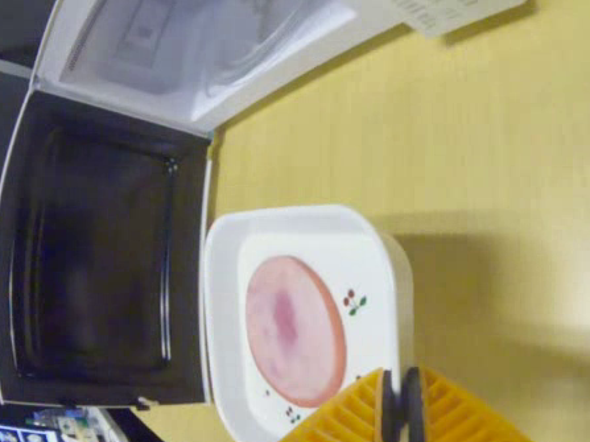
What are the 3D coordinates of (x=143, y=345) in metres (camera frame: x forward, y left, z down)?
(0.429, 0.173, 0.153)

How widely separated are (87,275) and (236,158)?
0.223 metres

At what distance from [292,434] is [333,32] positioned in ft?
0.980

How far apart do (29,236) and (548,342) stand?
1.540 ft

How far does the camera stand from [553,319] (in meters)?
0.186

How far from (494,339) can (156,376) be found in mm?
359

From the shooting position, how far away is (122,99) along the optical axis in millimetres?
459

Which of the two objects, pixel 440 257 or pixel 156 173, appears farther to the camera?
pixel 156 173

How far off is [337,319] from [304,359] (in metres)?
0.031

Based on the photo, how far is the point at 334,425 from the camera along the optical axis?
10.7 centimetres

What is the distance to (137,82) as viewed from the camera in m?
0.465

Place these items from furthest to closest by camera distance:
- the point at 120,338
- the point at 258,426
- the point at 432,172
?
the point at 120,338 > the point at 432,172 > the point at 258,426

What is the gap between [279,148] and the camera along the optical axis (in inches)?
15.96

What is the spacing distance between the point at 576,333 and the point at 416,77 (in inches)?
8.92

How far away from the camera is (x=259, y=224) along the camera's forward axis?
0.719 feet

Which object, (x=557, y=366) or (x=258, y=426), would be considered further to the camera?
(x=258, y=426)

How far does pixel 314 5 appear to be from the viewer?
32.1 cm

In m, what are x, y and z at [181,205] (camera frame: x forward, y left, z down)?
(0.487, 0.135, -0.020)

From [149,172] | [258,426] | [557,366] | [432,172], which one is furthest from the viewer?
[149,172]

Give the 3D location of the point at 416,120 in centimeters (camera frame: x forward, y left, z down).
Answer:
(28.1, -8.4, -8.1)

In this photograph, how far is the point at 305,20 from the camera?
0.326 metres

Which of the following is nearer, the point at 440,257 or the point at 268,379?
the point at 268,379

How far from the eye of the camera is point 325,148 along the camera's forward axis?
352 mm
